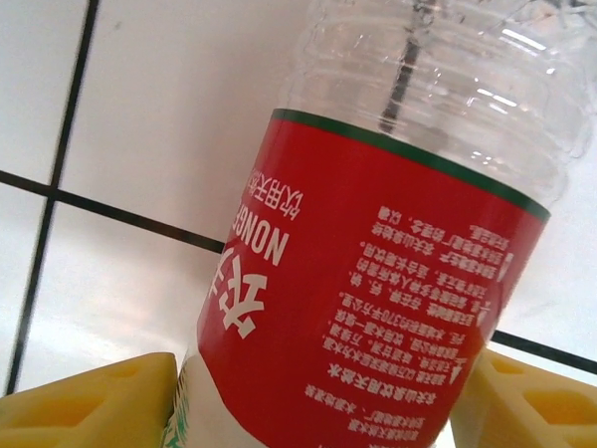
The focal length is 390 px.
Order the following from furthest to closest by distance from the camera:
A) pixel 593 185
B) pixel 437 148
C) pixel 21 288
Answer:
1. pixel 21 288
2. pixel 593 185
3. pixel 437 148

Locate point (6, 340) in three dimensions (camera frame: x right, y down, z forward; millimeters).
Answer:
(-104, 42, 140)

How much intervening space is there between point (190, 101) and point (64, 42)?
0.045 m

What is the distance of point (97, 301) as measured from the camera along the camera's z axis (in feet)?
0.443

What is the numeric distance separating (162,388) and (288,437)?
0.107 ft

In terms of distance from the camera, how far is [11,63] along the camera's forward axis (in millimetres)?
129

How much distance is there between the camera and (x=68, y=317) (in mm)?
137

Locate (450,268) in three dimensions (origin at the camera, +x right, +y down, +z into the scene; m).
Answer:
(0.024, 0.007, 0.061)

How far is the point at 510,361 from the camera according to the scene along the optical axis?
0.084m

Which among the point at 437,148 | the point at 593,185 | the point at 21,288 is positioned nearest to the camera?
the point at 437,148

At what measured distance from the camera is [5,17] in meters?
0.127

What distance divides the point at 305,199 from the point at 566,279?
101 mm

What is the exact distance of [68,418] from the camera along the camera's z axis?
7.2 centimetres

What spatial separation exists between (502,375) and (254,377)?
0.161 ft

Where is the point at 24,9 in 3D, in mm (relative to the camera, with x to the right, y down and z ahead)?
(-87, -68, 126)

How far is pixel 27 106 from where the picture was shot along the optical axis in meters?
0.130

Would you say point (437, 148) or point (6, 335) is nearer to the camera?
point (437, 148)

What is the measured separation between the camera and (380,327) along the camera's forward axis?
6.0 cm

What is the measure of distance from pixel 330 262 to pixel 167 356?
0.157ft

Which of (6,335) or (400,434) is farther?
(6,335)

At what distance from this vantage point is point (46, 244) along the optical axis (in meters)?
0.134

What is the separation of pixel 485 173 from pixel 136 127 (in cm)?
10.7

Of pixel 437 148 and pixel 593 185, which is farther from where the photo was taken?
pixel 593 185
